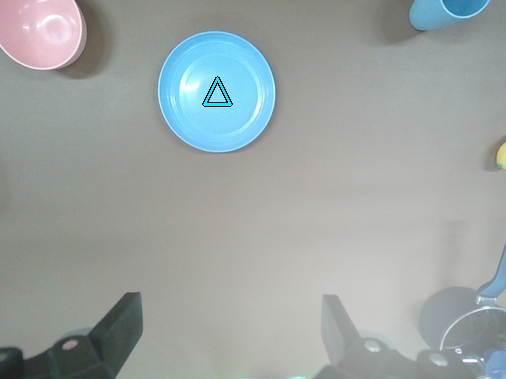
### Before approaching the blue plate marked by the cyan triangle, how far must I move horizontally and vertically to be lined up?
Left 5.2 cm; up 18.8 cm

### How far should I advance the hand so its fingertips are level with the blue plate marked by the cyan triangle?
39.5 cm

